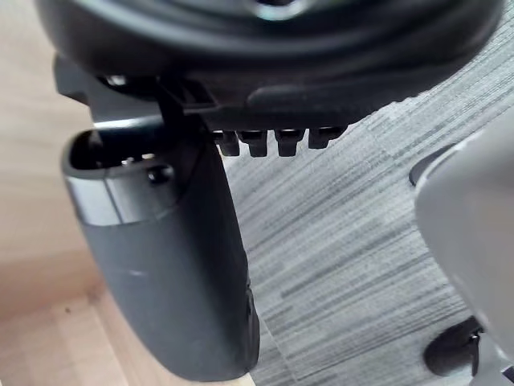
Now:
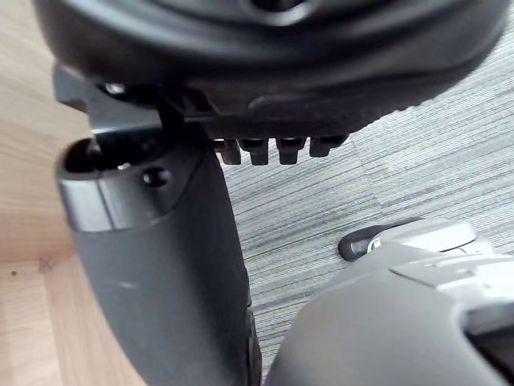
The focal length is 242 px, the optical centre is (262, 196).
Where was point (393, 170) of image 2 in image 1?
[395, 118]
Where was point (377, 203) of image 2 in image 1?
[387, 156]
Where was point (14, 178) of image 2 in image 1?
[37, 223]
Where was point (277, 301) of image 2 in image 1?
[312, 279]
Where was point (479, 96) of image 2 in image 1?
hidden
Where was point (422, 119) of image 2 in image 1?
hidden
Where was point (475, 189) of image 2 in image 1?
[487, 113]
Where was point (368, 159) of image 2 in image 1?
hidden
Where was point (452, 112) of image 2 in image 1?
hidden
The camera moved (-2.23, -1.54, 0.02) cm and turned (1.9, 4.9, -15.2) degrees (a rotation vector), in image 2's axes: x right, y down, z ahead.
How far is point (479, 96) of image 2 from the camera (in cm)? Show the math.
Match in image 1: hidden, so can't triangulate
Depth ≈ 48.9 cm
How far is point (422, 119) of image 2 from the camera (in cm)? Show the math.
Match in image 1: hidden, so can't triangulate
Depth ≈ 51.1 cm
